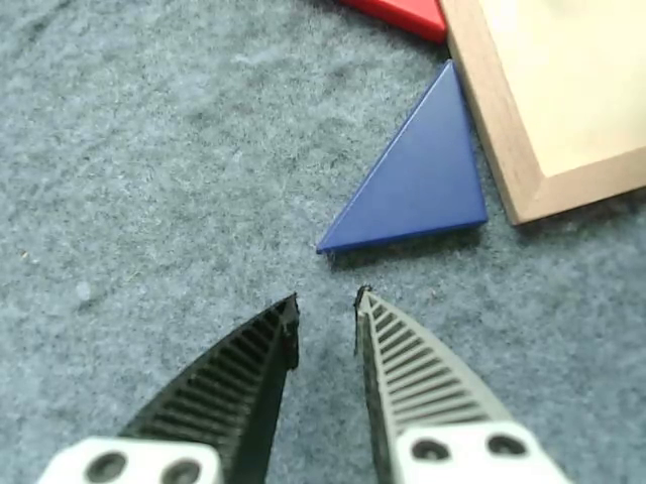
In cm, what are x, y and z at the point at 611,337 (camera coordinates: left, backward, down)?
(-7.8, -12.4, 2.6)

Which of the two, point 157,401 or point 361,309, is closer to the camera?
point 157,401

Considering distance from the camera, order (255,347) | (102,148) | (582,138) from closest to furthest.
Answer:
1. (255,347)
2. (582,138)
3. (102,148)

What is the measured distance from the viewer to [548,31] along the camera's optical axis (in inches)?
5.11

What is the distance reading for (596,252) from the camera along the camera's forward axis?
12.6cm

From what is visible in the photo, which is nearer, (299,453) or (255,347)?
(255,347)

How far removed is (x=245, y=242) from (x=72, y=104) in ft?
0.253

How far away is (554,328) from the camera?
0.415 feet

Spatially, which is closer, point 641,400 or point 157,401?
point 157,401

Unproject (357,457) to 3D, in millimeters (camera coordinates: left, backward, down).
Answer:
(-10, -132, 62)

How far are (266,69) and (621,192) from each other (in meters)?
0.107

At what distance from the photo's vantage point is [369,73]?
0.457 feet

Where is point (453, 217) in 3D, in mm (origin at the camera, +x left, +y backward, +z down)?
(-36, -123, -7)

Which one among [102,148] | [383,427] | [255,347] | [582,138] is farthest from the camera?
[102,148]

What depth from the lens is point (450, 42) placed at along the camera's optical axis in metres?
0.130

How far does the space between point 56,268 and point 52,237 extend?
1.0 centimetres

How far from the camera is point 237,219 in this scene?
0.142 metres

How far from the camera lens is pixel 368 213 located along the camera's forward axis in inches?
4.99

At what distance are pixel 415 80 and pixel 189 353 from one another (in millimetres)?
108

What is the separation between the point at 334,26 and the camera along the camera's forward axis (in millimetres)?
142

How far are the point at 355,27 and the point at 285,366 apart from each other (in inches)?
4.04

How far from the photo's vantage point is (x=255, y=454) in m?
0.090

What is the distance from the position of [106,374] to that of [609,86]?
6.75 inches
